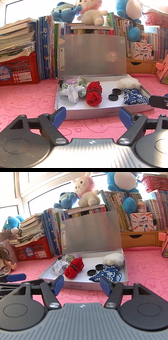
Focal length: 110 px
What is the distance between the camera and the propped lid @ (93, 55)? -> about 47.2 cm
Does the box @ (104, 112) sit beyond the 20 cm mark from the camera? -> yep
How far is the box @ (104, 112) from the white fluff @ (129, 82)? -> about 17.0 cm
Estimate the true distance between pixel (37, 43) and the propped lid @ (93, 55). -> about 25.3 cm
